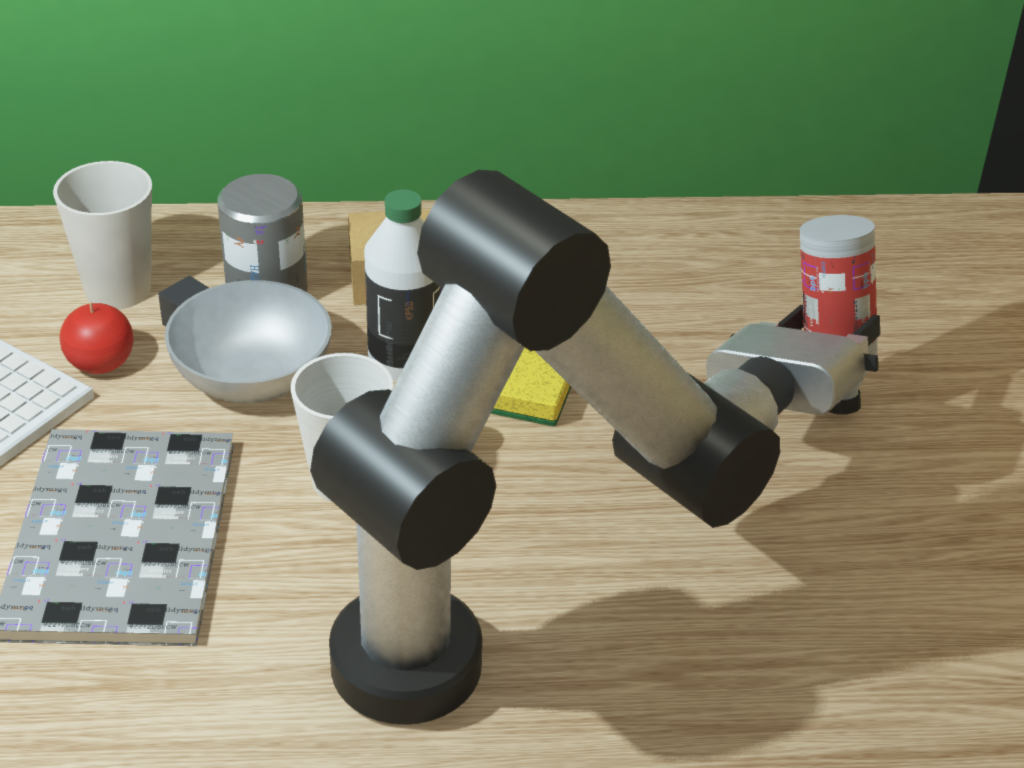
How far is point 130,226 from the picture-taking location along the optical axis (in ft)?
4.87

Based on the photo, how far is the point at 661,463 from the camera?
121.0cm

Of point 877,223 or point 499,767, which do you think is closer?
point 499,767

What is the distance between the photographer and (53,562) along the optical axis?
50.57 inches

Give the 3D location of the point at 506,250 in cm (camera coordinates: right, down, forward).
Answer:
(-0.3, -8.0, 102.7)

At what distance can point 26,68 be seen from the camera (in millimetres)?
1789

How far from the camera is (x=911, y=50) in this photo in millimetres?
1844

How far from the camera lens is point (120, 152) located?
1.86 m

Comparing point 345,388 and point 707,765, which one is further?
point 345,388

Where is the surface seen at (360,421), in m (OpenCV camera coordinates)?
(-0.097, 0.024, 1.094)

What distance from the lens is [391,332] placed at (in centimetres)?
144.3

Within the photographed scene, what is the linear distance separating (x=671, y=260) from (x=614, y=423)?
47.8 centimetres

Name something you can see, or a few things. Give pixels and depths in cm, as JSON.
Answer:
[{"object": "book", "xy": [117, 539], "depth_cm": 130.5}, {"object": "bottle", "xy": [397, 284], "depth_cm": 140.9}]

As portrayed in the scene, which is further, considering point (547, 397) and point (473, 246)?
point (547, 397)

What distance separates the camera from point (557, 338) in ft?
3.51

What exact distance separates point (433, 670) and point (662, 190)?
0.89 meters

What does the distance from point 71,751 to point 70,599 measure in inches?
5.12

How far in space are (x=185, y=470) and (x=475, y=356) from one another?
1.308 feet
